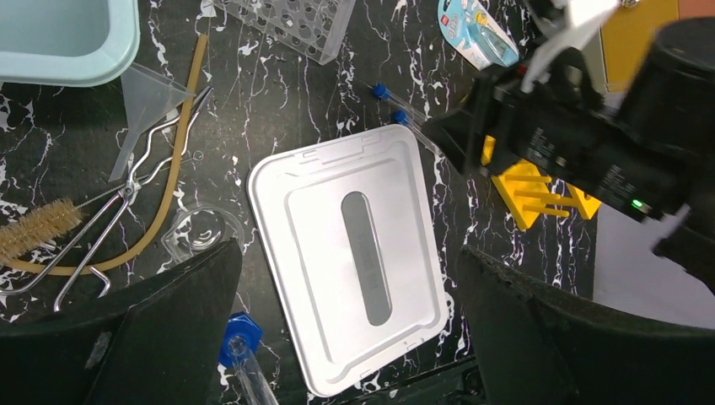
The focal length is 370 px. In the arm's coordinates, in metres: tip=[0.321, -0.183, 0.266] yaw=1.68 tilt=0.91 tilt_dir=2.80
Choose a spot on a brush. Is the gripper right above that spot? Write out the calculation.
Brush: pixel (37, 229)
Going straight down, the gripper lands at: (227, 204)
Gap right in the image ~ -0.147 m
Gap up in the image ~ -0.012 m
Image right, in the arm's axes = (cos(yaw), sin(yaw)) = (cos(1.68), sin(1.68)) = (-0.109, 0.994)
Image up, in the arm's axes = (-sin(yaw), cos(yaw)) = (-0.994, -0.109)
Move = gap right * image right + gap up * image up = -0.147 * (-0.109, 0.994) + (-0.012) * (-0.994, -0.109) = (0.028, -0.145) m
Goal = tip + move = (0.321, -0.183) + (0.028, -0.145) = (0.349, -0.328) m
Distance to move = sqrt(0.028**2 + (-0.145)**2) = 0.148 m
Lined up (within 0.02 m)? 0.148 >= 0.02, so no
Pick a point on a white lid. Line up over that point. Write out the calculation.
White lid: pixel (355, 253)
Going straight down, the gripper lands at: (227, 204)
Gap right in the image ~ 0.138 m
Gap up in the image ~ -0.060 m
Image right, in the arm's axes = (cos(yaw), sin(yaw)) = (cos(1.68), sin(1.68)) = (-0.109, 0.994)
Image up, in the arm's axes = (-sin(yaw), cos(yaw)) = (-0.994, -0.109)
Move = gap right * image right + gap up * image up = 0.138 * (-0.109, 0.994) + (-0.060) * (-0.994, -0.109) = (0.045, 0.144) m
Goal = tip + move = (0.321, -0.183) + (0.045, 0.144) = (0.366, -0.039) m
Distance to move = sqrt(0.045**2 + 0.144**2) = 0.151 m
Lined up before the move (within 0.02 m)? 0.151 >= 0.02, so no
